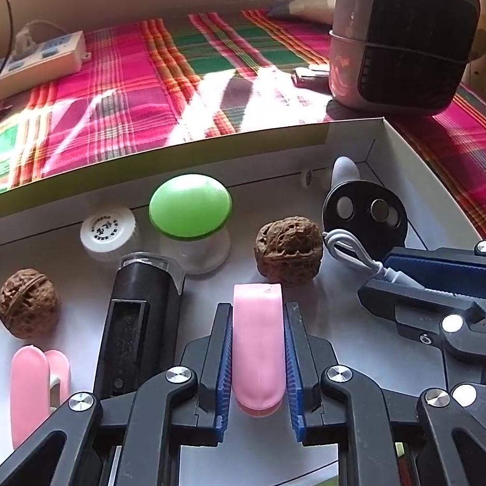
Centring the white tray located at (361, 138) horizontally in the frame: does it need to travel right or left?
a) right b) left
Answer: b) left
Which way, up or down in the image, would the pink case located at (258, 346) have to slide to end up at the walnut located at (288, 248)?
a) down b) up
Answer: b) up
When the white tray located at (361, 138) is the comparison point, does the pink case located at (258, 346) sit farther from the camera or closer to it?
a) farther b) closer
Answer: b) closer
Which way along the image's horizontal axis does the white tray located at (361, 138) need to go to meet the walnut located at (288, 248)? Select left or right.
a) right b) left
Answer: b) left
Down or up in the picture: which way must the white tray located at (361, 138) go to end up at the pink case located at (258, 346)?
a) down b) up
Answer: a) down
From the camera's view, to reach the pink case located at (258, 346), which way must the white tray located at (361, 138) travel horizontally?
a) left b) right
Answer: a) left
